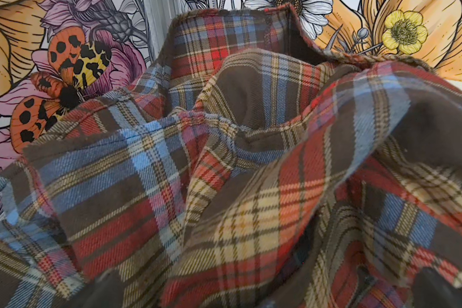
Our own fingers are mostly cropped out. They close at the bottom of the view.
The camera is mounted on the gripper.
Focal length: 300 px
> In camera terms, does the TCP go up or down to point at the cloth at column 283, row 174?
Up.
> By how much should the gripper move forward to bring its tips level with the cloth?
1.0 inches.
